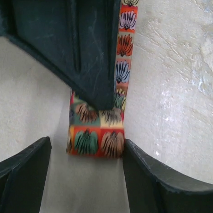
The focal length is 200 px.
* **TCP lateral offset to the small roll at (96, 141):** 0.8 centimeters right
